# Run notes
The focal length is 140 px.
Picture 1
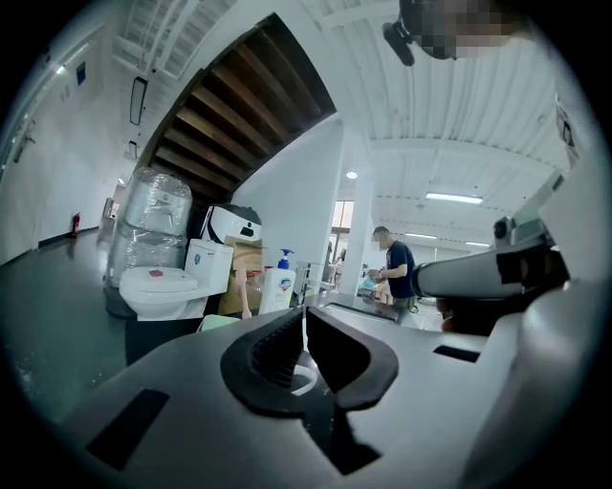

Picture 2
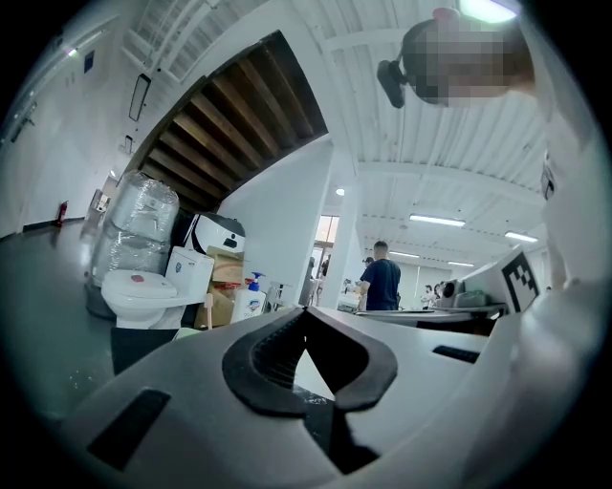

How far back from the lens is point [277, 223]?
Point [277, 223] has a depth from the camera of 152.6 cm.
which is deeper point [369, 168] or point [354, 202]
Between point [369, 168] and point [354, 202], the more distant from the lens is point [354, 202].
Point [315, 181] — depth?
Seen from the camera, point [315, 181] lies at a depth of 153.9 cm.
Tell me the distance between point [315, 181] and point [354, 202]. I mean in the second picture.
Measured point to point, point [315, 181] and point [354, 202] are 98.4 cm apart.
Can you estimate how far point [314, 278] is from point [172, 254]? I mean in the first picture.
The straight-line distance between point [172, 254] and point [314, 278] is 118.1 cm.
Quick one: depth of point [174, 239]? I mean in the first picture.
The distance between the lens and point [174, 239] is 87.4 cm.
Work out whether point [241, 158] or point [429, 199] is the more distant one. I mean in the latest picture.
Looking at point [241, 158] and point [429, 199], the one further back is point [429, 199].
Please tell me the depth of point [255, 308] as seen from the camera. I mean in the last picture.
The distance between the lens and point [255, 308] is 39.7 cm.
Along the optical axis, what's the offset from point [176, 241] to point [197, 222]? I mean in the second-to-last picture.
Taking point [176, 241] as the reference, point [197, 222] is farther away by 43.2 cm.
